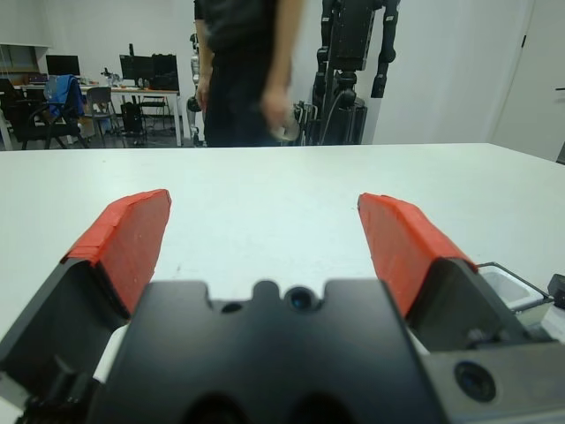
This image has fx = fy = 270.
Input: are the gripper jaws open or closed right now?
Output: The gripper jaws are open.
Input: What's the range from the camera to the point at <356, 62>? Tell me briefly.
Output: About 53.6 in.
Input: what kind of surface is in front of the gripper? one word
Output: Table
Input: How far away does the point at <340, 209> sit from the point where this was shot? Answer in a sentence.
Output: I'd say 15.2 in.
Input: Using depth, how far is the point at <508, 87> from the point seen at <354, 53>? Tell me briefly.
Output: Estimated: 87.9 in.
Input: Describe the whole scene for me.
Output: A gripper with red-padded fingers points out over a mostly empty white table. Someone in dark clothes stands on the far side, with a black robot-like machine behind them. Desks, monitors and chairs are in the back left of the room.
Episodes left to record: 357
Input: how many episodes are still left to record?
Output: 357 episodes
